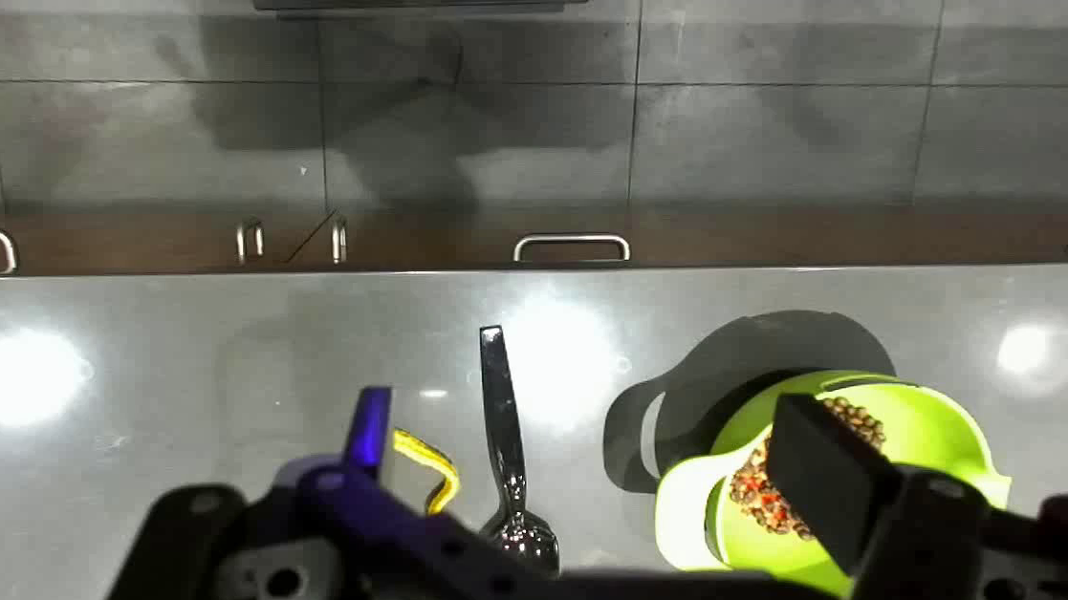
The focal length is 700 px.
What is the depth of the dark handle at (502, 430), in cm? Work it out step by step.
Real size: about 14.7 cm
Opposite edges: (489, 327), (513, 513)
Apparent size = sqrt((513 - 489)^2 + (513 - 327)^2) = 188 px
Depth = focal length * real size / apparent size = 700 * 14.7 / 188 = 54.7 cm
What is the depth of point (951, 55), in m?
1.389
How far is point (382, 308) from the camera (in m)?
0.494
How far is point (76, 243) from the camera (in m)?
1.349
